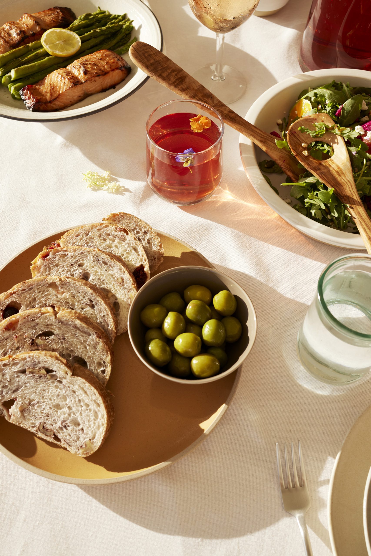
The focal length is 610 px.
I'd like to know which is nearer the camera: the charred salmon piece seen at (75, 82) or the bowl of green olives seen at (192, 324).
The bowl of green olives.
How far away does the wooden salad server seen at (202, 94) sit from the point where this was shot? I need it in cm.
67.1 cm.
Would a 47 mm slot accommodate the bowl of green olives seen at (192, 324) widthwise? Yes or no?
No.
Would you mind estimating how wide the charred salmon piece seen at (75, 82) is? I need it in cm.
4.2 cm.
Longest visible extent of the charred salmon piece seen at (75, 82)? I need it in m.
0.127 m.
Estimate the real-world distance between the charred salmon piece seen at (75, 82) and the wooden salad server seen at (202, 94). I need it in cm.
15.1 cm.
